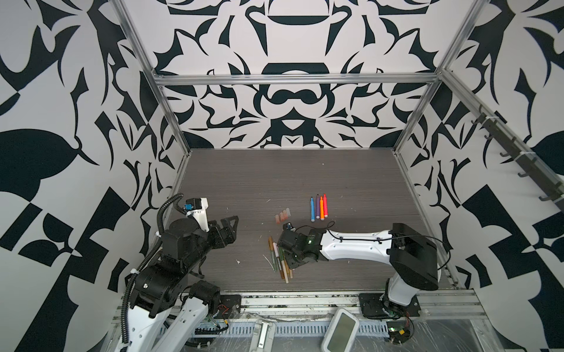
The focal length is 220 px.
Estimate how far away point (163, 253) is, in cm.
46.4
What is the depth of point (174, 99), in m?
1.033
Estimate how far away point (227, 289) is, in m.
0.792
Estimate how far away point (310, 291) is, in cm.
79.3
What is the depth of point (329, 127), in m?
1.168
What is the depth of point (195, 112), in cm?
110.1
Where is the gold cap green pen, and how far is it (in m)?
(275, 267), 0.832 m
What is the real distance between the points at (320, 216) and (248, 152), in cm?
55.7
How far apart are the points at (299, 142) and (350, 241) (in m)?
0.792
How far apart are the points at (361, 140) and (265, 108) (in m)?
0.566
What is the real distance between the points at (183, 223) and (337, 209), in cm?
69.4
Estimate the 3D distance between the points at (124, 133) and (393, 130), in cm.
121.8
